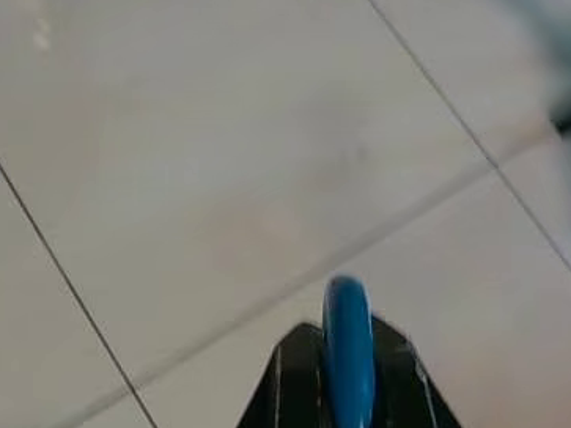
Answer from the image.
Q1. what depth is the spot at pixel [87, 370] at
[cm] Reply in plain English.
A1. The camera depth at the spot at pixel [87, 370] is 63.2 centimetres.

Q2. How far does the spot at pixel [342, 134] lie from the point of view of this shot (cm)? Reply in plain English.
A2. The image puts the spot at pixel [342, 134] at a depth of 80.6 centimetres.

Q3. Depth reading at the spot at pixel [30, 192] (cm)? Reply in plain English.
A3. From where the picture was taken, the spot at pixel [30, 192] is about 69.3 centimetres away.

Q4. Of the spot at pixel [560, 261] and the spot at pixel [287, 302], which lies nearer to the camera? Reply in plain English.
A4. Between the spot at pixel [560, 261] and the spot at pixel [287, 302], the one that comes first in depth is the spot at pixel [287, 302].

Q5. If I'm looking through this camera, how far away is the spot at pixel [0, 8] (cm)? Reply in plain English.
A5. From where the picture was taken, the spot at pixel [0, 8] is about 78.6 centimetres away.

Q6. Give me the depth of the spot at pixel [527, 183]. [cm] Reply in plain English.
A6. The range from the camera to the spot at pixel [527, 183] is 84.4 centimetres.

